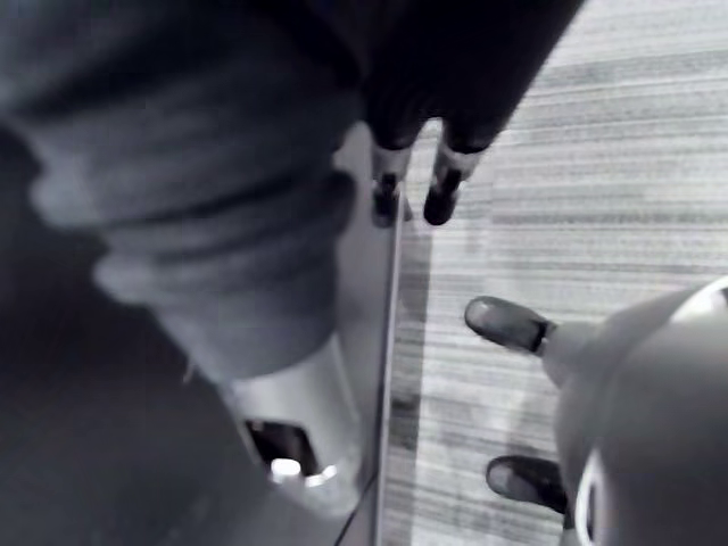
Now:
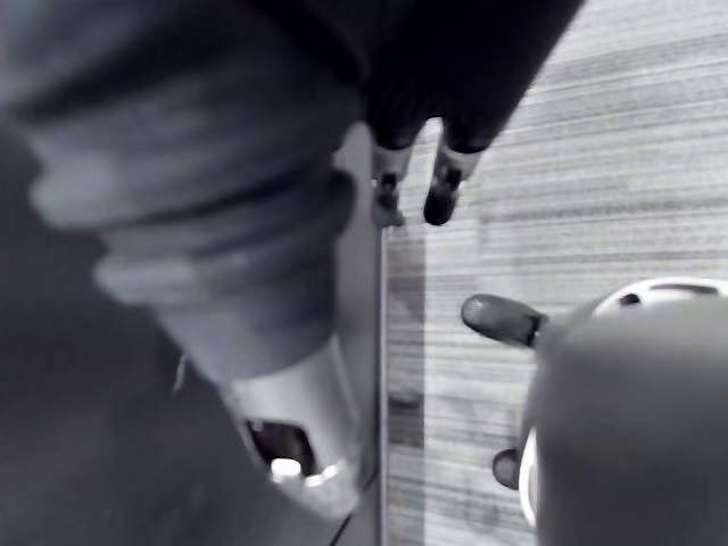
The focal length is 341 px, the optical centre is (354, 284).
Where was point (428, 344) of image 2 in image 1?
[427, 344]
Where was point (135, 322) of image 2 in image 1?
hidden
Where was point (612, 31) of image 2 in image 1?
[638, 36]
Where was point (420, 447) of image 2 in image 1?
[413, 449]
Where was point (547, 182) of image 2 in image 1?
[562, 186]
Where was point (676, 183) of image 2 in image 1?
[691, 196]
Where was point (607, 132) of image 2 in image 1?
[627, 139]
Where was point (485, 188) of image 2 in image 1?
[498, 187]
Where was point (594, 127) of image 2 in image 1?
[613, 133]
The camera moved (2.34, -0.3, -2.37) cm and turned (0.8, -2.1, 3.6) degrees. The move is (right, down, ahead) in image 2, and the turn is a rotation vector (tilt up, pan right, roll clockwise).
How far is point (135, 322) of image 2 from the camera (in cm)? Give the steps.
In image 1: hidden, so can't triangulate
Depth by eye ≈ 11.7 cm
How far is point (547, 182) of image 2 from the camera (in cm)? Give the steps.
In image 1: (562, 186)
Lens distortion: small
With the camera's turn undone = (562, 186) rotated by (-0.8, 2.1, -3.6) degrees = (572, 175)
Disparity in x = 572 − 547 = 25 px
Pixels from centre = 572 − 354 = 218 px
Depth = (focal length × move right − pixels from centre × move ahead) ÷ disparity = (341 × 2.34 − 218 × (-2.37)) ÷ 25 = (797.94 − (-516.66)) ÷ 25 = 1314.6 ÷ 25 = 52.6 cm
